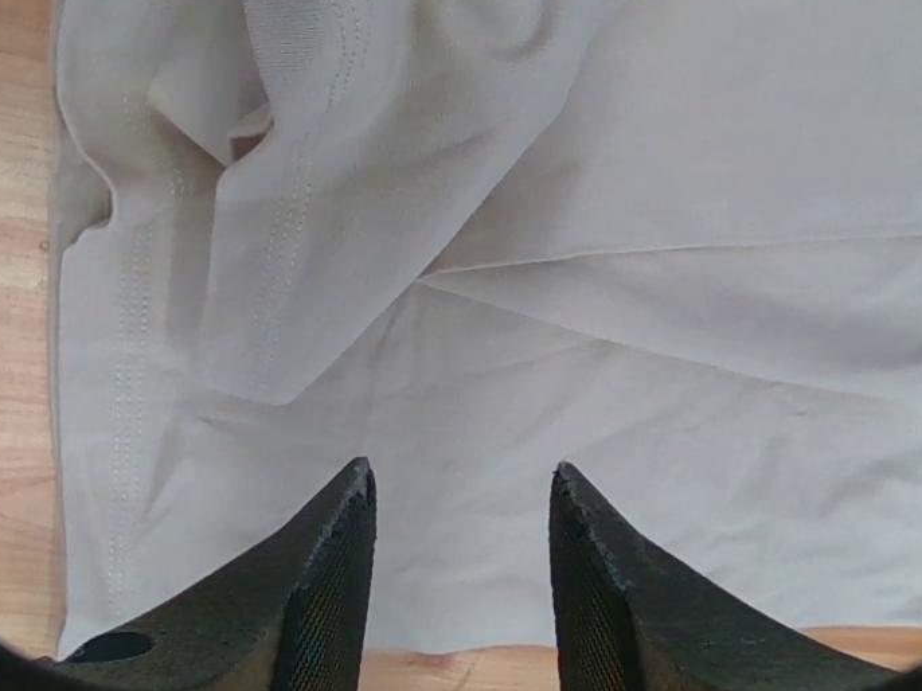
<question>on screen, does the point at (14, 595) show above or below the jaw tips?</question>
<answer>Below</answer>
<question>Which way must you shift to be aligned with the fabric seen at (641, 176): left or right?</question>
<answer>Right</answer>
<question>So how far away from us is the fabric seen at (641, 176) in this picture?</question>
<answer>About 30 centimeters</answer>
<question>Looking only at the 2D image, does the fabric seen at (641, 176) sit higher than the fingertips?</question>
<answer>Yes</answer>
